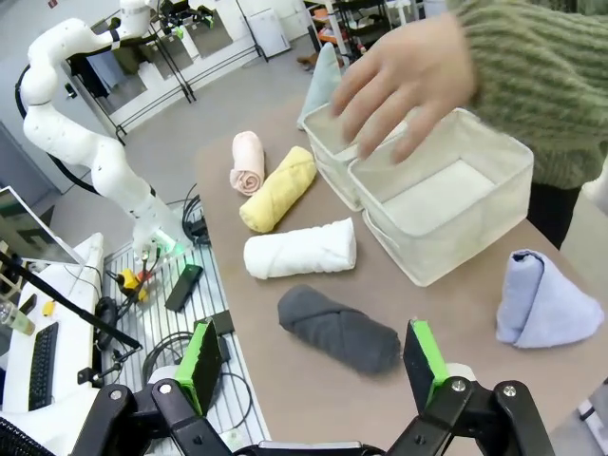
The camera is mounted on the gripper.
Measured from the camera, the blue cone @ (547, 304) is 36.6 centimeters away.
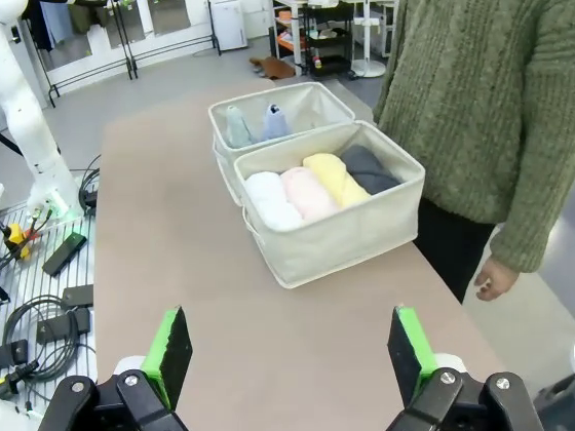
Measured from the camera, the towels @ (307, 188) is 66.2 centimeters away.
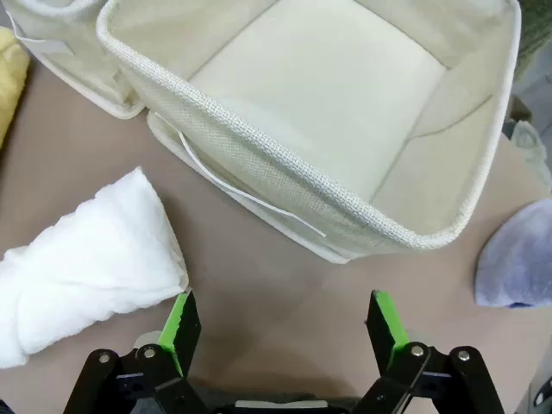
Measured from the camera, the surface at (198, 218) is 25.0 centimeters away.
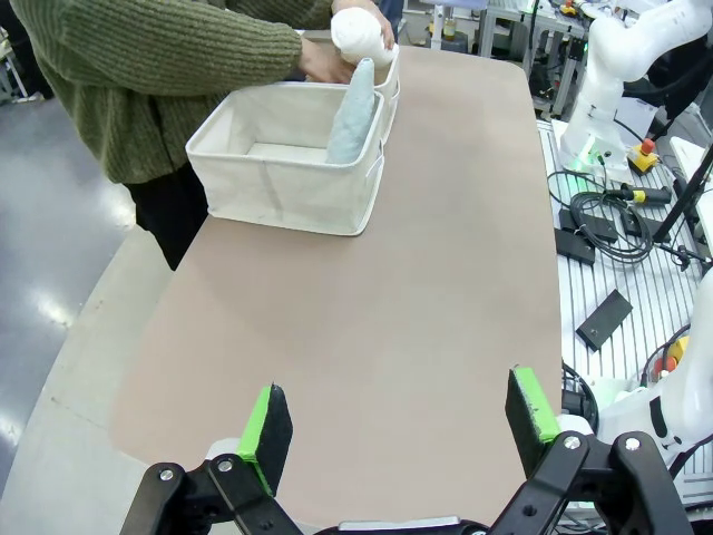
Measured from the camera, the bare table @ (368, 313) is 55.6 centimeters away.
